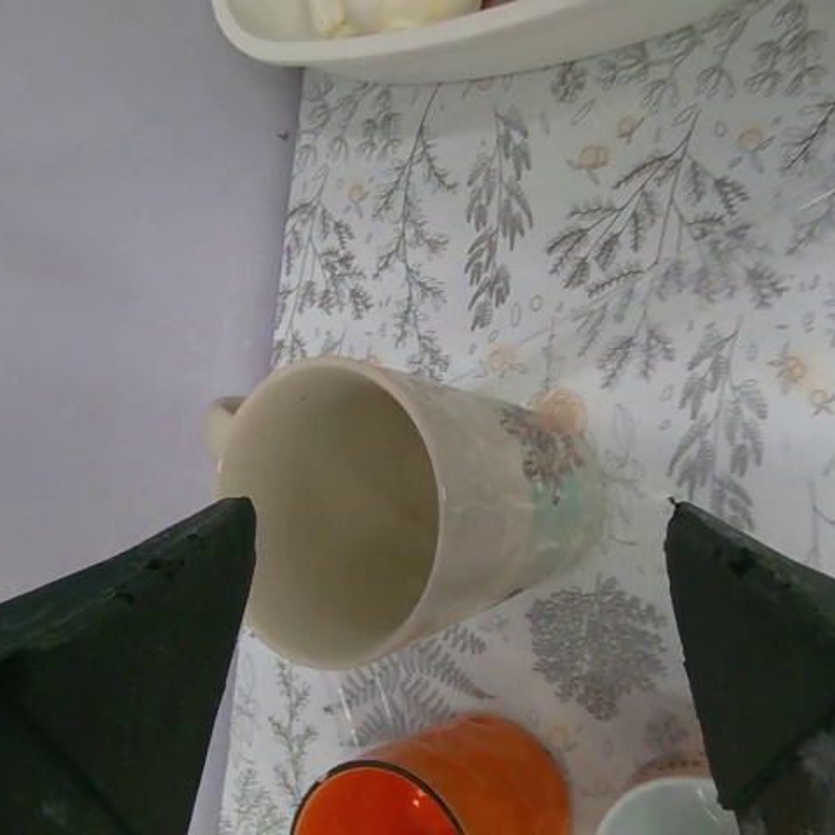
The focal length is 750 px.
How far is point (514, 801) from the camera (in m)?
0.28
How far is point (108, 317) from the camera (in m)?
0.35
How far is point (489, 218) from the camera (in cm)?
36.3
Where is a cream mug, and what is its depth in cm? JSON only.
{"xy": [399, 557], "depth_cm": 27.9}
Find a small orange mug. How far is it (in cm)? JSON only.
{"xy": [460, 781], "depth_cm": 27.1}
